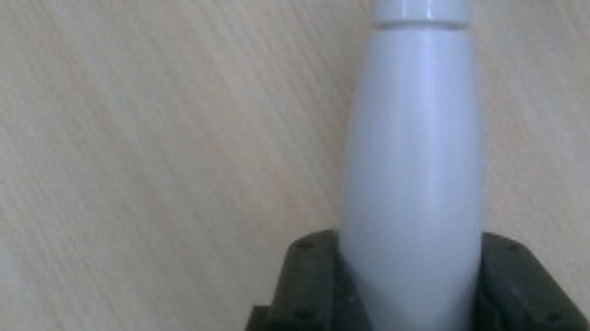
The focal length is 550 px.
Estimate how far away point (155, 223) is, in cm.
12.9
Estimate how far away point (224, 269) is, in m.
0.130
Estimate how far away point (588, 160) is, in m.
0.130
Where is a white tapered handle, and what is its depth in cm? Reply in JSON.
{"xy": [411, 216], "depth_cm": 8.2}
